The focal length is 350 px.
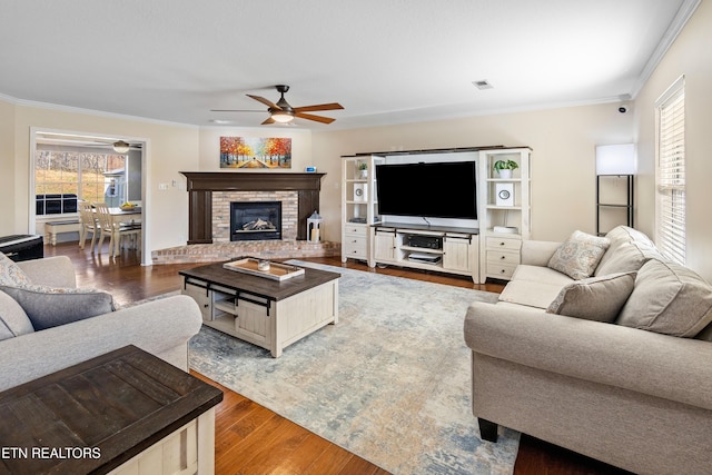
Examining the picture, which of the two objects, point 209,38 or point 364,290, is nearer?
point 209,38

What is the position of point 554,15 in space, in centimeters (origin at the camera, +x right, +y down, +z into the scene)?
(132, -148, 237)

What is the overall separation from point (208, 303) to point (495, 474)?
8.19 feet

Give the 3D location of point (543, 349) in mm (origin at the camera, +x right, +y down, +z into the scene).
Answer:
(791, 474, 1498)

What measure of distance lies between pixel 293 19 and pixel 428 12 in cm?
91

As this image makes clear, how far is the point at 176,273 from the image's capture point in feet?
17.5

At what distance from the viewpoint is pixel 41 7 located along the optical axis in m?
2.27

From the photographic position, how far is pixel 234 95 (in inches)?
169

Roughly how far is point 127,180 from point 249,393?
29.4 feet

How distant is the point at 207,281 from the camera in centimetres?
305

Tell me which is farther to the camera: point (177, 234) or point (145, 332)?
point (177, 234)

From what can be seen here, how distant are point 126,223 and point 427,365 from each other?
7.20 m

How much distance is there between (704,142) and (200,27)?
3318 mm

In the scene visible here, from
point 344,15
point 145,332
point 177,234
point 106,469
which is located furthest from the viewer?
point 177,234

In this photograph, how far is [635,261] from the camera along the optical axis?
7.21 ft

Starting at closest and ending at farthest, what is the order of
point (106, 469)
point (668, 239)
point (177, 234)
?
point (106, 469)
point (668, 239)
point (177, 234)

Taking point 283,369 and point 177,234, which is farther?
point 177,234

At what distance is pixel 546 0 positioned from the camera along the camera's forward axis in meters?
2.20

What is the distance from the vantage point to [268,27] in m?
2.54

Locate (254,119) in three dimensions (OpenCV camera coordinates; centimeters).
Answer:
(-165, -191, 575)

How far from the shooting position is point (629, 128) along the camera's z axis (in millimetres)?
4262

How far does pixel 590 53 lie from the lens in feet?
9.85

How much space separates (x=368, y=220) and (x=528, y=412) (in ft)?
14.2
